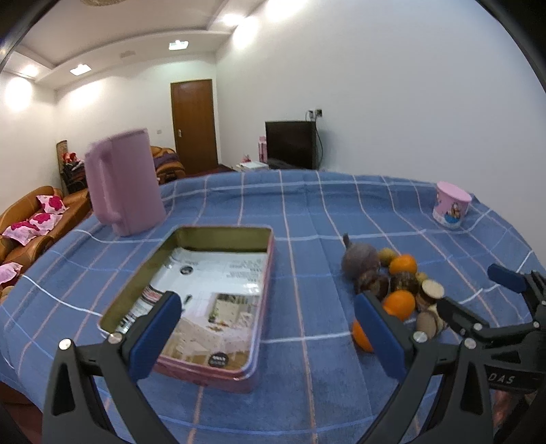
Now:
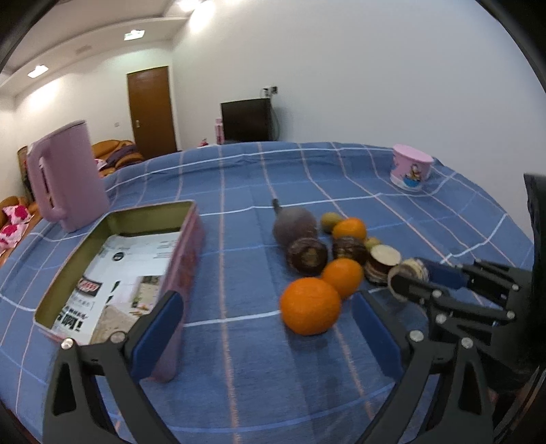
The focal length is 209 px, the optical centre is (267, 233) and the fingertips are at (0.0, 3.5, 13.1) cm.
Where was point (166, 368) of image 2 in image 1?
[253, 380]
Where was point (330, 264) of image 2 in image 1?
[391, 295]
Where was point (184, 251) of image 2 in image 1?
[269, 275]
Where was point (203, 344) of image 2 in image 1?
[284, 358]
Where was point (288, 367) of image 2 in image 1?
[357, 377]
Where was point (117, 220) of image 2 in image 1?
[185, 235]
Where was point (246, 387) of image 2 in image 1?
[323, 394]
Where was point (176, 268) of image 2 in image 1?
[266, 290]
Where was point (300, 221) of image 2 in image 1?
[368, 257]
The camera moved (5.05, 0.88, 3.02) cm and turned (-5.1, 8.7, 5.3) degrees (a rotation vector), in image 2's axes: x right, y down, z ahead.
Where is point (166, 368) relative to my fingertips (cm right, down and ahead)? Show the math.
In image 1: (253, 380)
Lens distortion: too large to triangulate
Depth by eye ≈ 11.2 cm
Right of the camera ≈ -7.1 cm
Down from the camera ≈ 9.5 cm
Offset = (right, down, depth) - fingertips = (-7.1, 9.5, 11.2) - (0.0, 3.5, 13.1) = (-7.1, 6.0, -1.9) cm
Between the fingers? no
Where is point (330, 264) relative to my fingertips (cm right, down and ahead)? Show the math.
In image 1: (391, 295)
Lens distortion: too large to triangulate
Depth by eye ≈ 17.6 cm
Right of the camera ≈ 5.6 cm
Down from the camera ≈ 2.7 cm
Offset = (right, down, depth) - fingertips = (5.6, 2.7, 17.6) - (0.0, 3.5, 13.1) = (5.6, -0.8, 4.5) cm
Between the fingers? no
